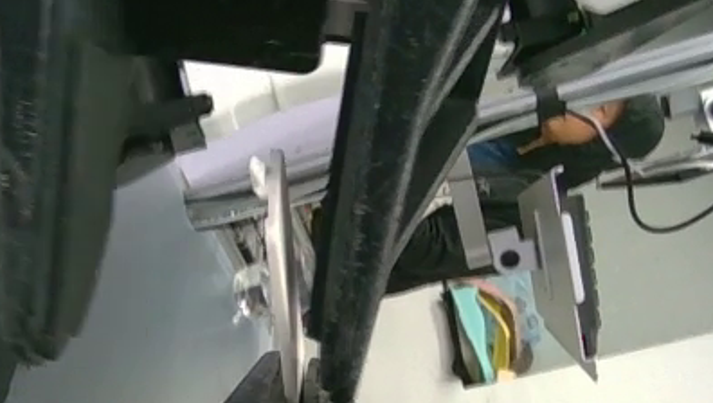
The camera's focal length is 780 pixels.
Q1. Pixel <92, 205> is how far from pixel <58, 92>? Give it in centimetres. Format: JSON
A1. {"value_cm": 2.2}

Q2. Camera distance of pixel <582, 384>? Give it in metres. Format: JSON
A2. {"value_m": 2.670}

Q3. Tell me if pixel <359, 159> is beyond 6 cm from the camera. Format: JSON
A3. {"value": true}

